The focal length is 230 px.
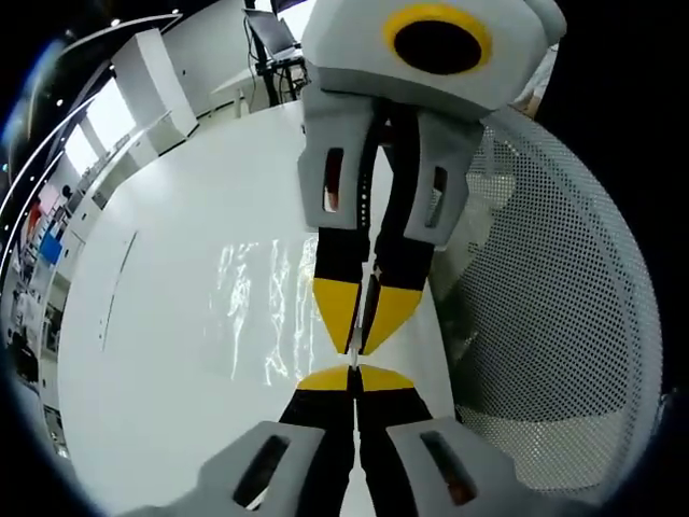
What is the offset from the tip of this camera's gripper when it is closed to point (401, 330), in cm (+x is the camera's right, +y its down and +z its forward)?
(5.1, 1.7, 7.8)

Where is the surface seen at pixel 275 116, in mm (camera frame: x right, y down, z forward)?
(-208, -393, 523)

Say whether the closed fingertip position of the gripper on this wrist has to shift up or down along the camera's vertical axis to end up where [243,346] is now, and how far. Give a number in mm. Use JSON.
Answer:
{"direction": "down", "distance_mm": 43}

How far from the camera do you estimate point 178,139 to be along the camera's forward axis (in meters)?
2.460

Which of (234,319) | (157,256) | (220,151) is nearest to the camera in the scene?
(234,319)

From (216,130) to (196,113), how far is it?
14.111 ft

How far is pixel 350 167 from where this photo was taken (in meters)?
0.085

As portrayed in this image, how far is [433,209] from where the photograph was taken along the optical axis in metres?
0.094

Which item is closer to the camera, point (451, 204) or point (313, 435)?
point (313, 435)

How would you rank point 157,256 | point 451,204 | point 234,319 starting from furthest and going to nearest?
point 157,256
point 234,319
point 451,204

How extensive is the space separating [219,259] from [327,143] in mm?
262

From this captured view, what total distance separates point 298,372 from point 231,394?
0.082 meters

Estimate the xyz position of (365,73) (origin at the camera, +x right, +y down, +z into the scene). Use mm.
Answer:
(5, -59, 55)

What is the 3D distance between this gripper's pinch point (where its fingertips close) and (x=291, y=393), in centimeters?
10.8

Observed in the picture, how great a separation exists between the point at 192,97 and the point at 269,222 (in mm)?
4816

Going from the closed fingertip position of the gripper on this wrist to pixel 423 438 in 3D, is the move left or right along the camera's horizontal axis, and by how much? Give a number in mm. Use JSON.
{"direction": "right", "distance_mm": 24}

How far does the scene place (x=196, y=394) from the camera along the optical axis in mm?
179

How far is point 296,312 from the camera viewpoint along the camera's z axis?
224 mm

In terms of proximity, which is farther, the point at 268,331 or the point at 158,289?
the point at 158,289

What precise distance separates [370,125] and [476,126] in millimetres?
48

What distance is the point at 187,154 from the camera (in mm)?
518

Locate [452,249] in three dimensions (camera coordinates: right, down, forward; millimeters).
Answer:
(113, -9, 231)

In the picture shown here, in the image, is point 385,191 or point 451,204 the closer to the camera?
point 451,204

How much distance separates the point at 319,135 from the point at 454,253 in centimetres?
20.0

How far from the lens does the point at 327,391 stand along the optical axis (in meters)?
0.079

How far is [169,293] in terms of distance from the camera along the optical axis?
0.255 m

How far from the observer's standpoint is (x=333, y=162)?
8.7cm
